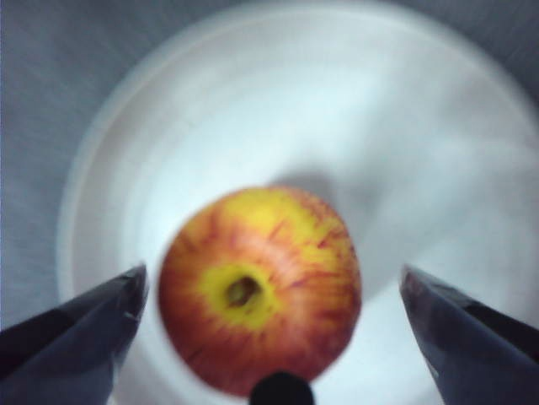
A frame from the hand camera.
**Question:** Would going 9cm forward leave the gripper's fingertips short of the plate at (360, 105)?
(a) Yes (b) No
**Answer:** (b)

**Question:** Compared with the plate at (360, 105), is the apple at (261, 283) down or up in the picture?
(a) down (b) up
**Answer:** (a)

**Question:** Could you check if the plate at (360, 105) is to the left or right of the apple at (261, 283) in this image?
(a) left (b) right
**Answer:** (b)

